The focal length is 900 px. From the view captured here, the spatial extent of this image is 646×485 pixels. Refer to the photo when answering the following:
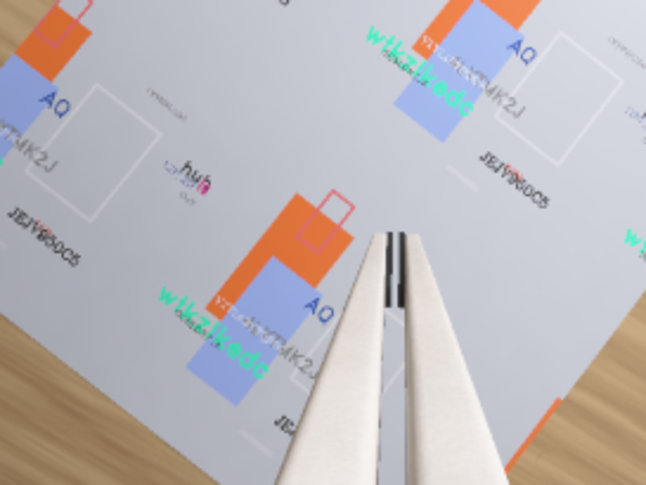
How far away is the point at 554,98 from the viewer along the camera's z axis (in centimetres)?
29.0

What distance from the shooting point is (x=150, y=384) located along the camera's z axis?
0.297 metres

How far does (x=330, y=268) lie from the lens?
0.964 ft

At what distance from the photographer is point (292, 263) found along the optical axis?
294mm

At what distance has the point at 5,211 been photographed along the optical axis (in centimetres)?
29.8

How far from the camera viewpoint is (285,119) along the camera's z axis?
29.4 centimetres
